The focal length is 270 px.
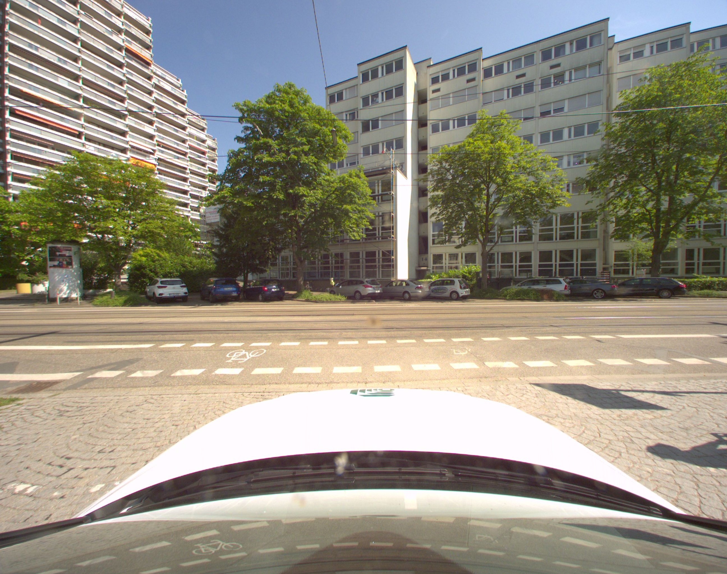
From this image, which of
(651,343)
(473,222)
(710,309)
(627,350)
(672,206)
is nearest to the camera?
(627,350)

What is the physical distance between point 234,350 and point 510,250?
100 ft

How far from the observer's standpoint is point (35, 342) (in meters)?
6.83

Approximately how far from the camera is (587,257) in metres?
30.6

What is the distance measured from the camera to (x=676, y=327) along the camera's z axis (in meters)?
7.86

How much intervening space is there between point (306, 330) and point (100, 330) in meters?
6.43

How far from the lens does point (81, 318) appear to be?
36.7 ft

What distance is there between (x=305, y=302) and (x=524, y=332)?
12715 mm

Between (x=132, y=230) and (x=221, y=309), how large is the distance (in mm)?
13429

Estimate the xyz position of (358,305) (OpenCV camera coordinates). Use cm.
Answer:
(-57, 111, 1487)

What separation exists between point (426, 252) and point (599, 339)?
30492 mm

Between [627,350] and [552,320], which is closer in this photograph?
[627,350]

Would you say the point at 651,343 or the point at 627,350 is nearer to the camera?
the point at 627,350

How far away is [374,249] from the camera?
27.2 meters

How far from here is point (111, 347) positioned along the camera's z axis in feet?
21.3

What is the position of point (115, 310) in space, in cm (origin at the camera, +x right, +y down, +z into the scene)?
(-1271, 127, 1367)

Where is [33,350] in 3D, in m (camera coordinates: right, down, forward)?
(-7.65, 1.47, 6.21)

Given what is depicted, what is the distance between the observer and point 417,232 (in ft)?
107

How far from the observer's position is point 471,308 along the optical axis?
43.0ft

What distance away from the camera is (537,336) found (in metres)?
6.97

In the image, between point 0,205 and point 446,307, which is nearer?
point 446,307

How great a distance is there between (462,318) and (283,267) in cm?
2733

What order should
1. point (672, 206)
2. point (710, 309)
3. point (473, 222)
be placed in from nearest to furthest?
point (710, 309), point (473, 222), point (672, 206)
